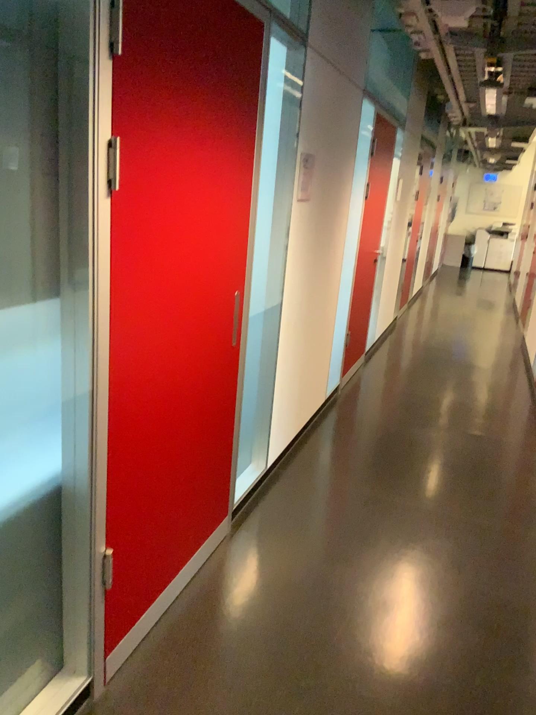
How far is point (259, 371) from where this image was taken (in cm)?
292

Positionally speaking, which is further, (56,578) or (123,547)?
(123,547)

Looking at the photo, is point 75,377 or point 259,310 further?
point 259,310

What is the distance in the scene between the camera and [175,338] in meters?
1.94

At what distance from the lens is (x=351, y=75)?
3.57m

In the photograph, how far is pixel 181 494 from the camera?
2195mm

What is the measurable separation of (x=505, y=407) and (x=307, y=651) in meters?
3.26

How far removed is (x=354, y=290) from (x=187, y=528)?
2.84 metres

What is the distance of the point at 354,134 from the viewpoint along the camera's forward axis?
380 centimetres

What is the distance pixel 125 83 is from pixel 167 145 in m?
0.25

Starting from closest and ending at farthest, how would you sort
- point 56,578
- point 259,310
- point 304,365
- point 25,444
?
1. point 25,444
2. point 56,578
3. point 259,310
4. point 304,365

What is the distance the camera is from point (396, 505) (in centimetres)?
311

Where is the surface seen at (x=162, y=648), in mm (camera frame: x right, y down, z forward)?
(-360, 1023, 2037)

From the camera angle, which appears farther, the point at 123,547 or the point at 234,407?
the point at 234,407

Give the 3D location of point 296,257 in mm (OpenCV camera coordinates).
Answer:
(151, -482, 3090)

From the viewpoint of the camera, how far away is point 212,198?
6.59 ft

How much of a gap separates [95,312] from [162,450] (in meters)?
0.65

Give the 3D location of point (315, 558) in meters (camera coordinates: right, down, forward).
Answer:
(0.21, 0.91, 2.59)

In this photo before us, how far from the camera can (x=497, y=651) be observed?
2.16 meters

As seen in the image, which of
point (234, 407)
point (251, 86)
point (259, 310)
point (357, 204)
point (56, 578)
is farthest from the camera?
point (357, 204)

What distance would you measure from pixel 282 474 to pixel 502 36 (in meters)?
2.44

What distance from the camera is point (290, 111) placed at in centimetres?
276

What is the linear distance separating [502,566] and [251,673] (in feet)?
4.32
